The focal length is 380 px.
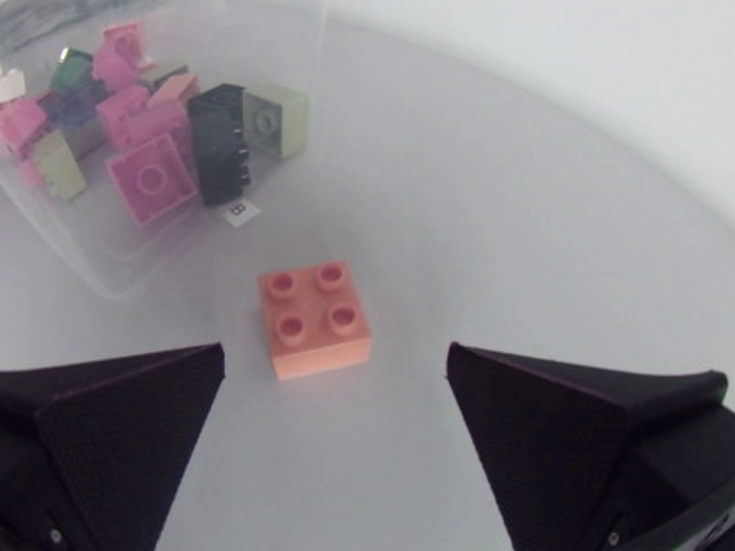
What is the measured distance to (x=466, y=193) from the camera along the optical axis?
187 millimetres

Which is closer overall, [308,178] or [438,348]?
[438,348]

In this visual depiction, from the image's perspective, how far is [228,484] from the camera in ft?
0.325

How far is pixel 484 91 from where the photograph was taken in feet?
0.883

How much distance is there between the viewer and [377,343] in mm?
134

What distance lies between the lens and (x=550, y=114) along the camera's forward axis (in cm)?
26.1

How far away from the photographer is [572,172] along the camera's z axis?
21.2cm

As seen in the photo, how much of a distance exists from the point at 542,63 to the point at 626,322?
0.804ft

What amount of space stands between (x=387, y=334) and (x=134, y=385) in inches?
3.60

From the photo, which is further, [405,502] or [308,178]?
[308,178]

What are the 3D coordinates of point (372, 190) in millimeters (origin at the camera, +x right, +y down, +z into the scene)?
(3, -42, 182)

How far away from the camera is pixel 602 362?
13.4 cm

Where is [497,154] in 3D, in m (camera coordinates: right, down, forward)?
(0.081, -0.074, 0.213)

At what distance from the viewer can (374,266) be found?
6.08 inches

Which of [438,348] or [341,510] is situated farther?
[438,348]

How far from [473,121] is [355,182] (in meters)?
0.109

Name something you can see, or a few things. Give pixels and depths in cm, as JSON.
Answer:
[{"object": "orange brick", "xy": [309, 319], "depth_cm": 11.7}]

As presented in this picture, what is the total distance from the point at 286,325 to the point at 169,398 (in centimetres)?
4.6
